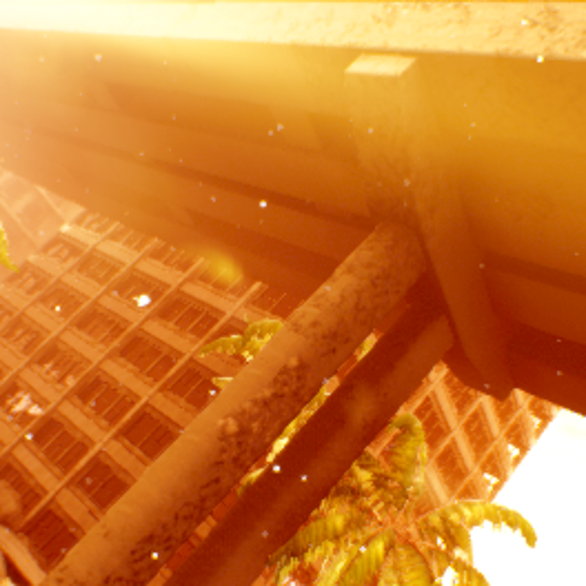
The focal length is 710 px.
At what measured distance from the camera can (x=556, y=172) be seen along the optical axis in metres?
16.2

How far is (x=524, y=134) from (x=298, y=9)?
7.39 meters

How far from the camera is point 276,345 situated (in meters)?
16.2

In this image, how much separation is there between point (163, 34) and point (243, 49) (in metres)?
4.03

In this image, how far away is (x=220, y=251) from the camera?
3276 cm

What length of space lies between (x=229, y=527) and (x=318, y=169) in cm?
1069

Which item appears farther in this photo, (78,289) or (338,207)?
(78,289)

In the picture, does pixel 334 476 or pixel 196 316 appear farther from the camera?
pixel 196 316

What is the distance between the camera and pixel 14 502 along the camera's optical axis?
25.2m

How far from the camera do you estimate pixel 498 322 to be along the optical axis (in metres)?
20.6

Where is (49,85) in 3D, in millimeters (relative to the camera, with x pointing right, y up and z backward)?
(-11561, 9730, -35284)

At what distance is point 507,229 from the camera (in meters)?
17.3

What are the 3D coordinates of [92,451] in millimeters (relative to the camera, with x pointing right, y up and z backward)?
(-9375, -7493, -32822)

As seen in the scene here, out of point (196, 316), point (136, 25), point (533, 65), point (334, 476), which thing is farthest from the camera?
point (196, 316)

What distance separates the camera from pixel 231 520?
1679 centimetres

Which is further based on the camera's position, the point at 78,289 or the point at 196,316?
the point at 78,289

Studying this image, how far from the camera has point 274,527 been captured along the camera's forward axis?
55.2ft

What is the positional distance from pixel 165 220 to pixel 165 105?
8.17 metres

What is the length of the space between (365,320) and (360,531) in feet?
19.6

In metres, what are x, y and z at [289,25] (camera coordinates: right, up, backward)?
(-0.07, 6.70, -18.80)

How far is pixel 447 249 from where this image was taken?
707 inches

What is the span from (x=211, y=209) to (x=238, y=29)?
414 inches

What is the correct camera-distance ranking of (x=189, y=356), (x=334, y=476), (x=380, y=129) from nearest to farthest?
(x=380, y=129)
(x=334, y=476)
(x=189, y=356)
